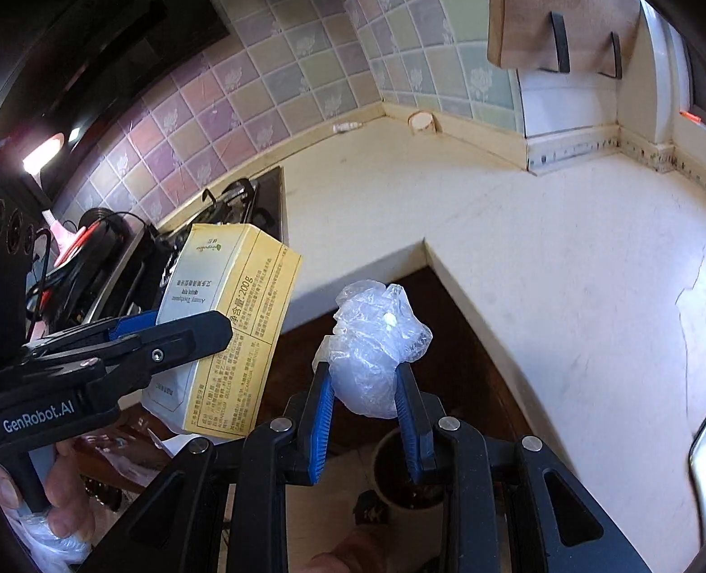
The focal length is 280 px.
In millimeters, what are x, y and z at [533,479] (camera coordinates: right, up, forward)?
(44, -46, 44)

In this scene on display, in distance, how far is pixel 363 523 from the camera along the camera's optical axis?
2.348 ft

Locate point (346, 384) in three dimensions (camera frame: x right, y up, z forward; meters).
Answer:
(-0.003, -0.043, 0.118)

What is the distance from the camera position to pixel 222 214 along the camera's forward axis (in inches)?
22.27

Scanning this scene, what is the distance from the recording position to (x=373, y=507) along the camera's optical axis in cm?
75.4

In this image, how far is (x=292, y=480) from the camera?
6.0cm

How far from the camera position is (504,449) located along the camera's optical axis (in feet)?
0.20

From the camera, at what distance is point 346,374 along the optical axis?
118mm

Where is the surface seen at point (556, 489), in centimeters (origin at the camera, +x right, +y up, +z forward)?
(5.2, -5.1, 4.2)

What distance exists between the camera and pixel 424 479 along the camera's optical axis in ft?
0.19

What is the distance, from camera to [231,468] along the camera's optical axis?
5.7 centimetres

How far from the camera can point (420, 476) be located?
0.196 ft
